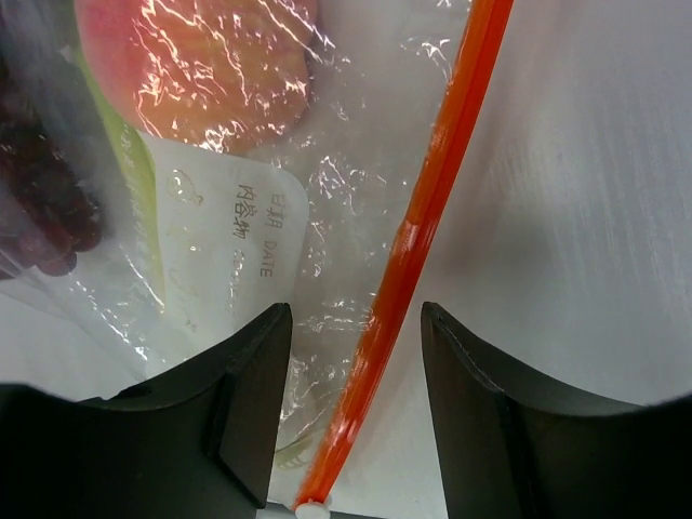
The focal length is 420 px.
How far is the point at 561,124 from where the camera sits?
12.6 cm

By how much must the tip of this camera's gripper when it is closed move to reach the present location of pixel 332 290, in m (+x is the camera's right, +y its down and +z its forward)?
(-0.009, -0.007, 0.029)

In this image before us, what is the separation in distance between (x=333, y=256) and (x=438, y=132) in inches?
2.92

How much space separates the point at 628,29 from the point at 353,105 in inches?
3.45

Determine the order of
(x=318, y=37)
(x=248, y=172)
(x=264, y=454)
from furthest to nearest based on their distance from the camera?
(x=318, y=37) → (x=248, y=172) → (x=264, y=454)

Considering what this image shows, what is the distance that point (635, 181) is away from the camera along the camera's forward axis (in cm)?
12.0

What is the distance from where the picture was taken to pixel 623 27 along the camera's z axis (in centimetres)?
11.4

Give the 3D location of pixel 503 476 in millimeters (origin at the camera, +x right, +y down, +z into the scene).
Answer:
(24, 34, 66)

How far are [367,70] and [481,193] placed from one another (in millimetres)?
61

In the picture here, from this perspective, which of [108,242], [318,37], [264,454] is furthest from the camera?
[108,242]

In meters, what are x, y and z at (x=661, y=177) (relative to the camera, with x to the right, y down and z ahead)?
(0.087, -0.023, 0.117)

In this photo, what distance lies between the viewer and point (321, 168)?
170 millimetres

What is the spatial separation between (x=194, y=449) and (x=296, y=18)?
146 mm

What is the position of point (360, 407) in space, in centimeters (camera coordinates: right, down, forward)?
(0.3, 5.4, 15.6)

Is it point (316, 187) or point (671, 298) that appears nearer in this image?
point (671, 298)

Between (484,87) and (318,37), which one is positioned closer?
(484,87)

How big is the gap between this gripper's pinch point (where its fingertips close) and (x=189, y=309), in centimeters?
6.0

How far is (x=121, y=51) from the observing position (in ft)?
0.429

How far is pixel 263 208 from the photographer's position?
0.455ft

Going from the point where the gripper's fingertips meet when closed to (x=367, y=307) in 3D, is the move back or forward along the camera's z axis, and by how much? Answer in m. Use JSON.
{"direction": "forward", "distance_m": 0.025}

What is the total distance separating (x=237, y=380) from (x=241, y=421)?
0.036 ft

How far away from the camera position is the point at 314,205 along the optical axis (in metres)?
0.175

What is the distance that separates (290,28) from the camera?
15.1 cm

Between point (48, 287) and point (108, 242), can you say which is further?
point (48, 287)

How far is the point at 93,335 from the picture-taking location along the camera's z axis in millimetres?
291

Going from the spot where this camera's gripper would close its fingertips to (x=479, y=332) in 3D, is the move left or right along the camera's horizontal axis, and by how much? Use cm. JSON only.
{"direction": "right", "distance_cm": 4.5}

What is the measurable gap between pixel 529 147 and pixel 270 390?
0.107 meters
